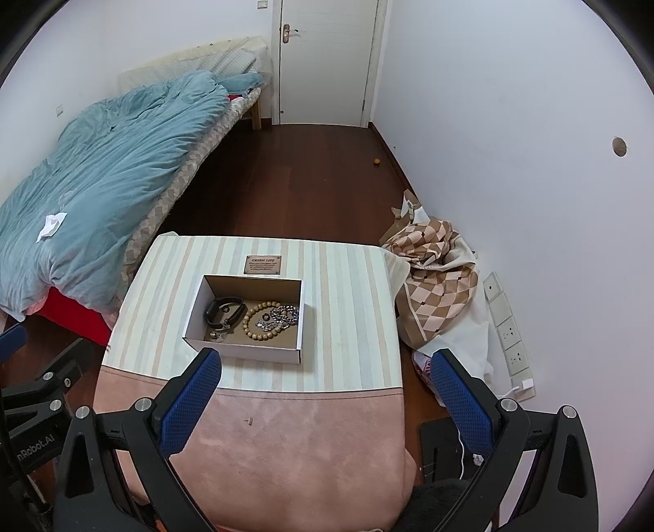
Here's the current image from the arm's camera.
Looking at the spot at pixel (333, 144) and the spot at pixel (441, 410), what sits nearer the lens is the spot at pixel (441, 410).
Between the spot at pixel (326, 381) and the spot at pixel (378, 196), the lens is nearest to the spot at pixel (326, 381).
Along the camera's viewing axis, the spot at pixel (502, 104) is 21 inches out.
Of the spot at pixel (427, 322) and the spot at pixel (348, 216), the camera is closer to the spot at pixel (427, 322).
Measured point to point, the spot at pixel (427, 322) and the spot at pixel (441, 410) are 13 inches apart.
